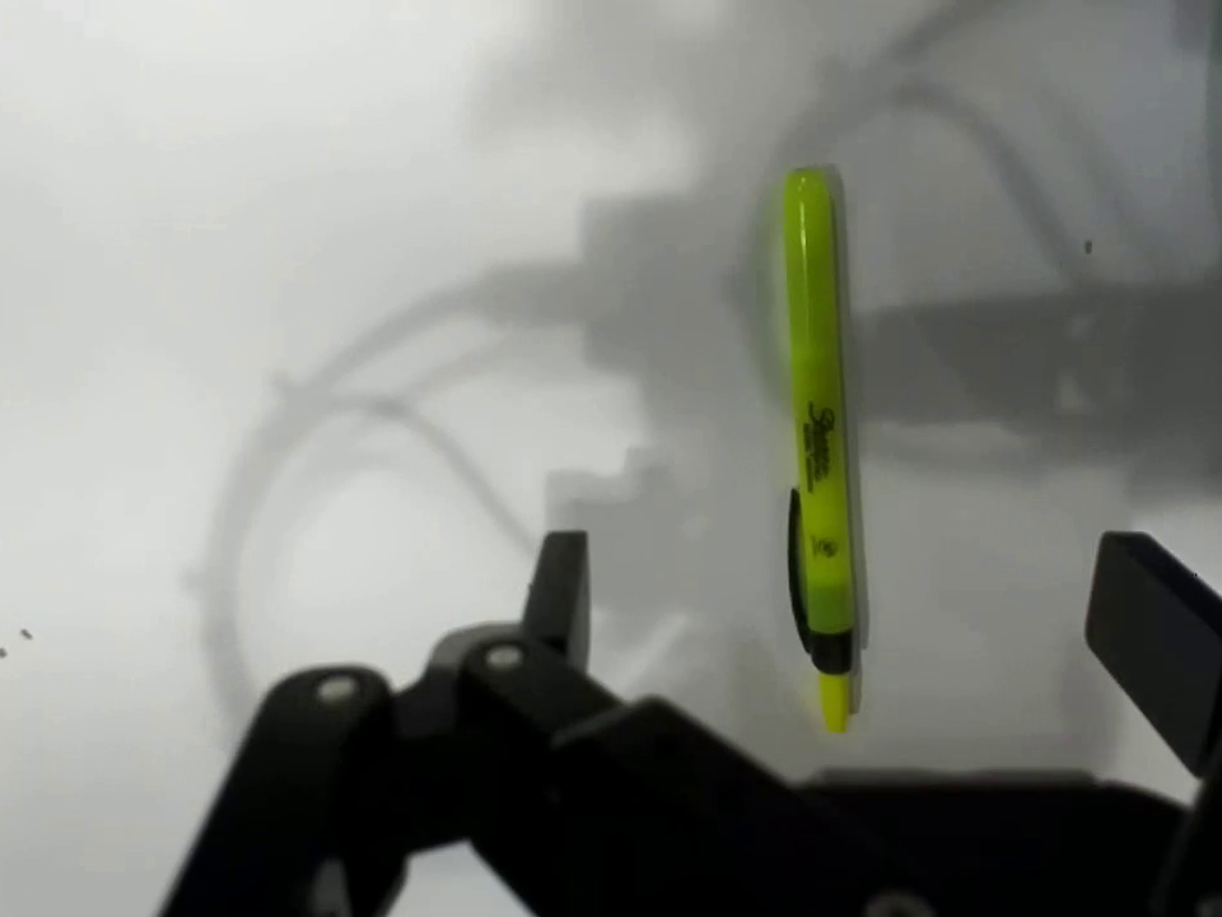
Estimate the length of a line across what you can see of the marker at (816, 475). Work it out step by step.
True size ≈ 15.9 cm
Opposite edges: (804, 169), (827, 728)
Apparent size = √((827 − 804)² + (728 − 169)²) = 559 px
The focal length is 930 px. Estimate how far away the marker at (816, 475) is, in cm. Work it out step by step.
Depth = focal length × true size ÷ apparent size = 930 × 15.9 ÷ 559 = 26.5 cm
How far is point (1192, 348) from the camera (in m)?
0.249
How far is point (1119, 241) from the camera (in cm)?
24.0
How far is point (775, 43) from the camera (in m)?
0.224
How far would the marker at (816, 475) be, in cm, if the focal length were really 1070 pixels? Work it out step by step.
Depth = focal length × true size ÷ apparent size = 1070 × 15.9 ÷ 559 = 30.4 cm
